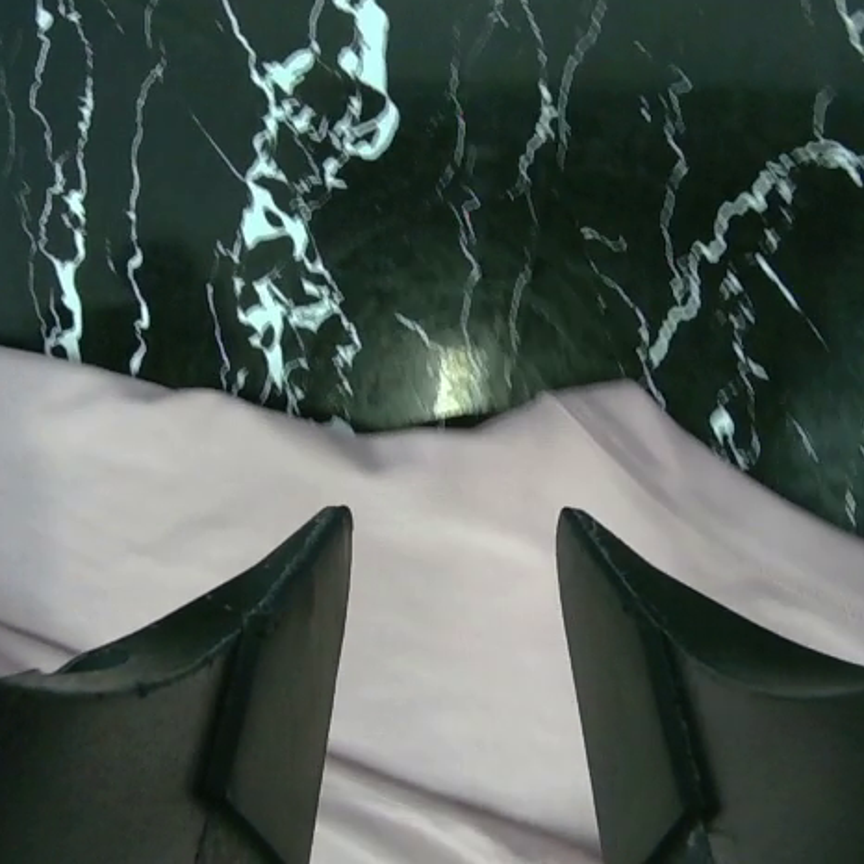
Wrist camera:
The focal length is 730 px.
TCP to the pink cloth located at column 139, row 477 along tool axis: 9.9 centimeters
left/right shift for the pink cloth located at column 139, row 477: 13.2 centimeters left
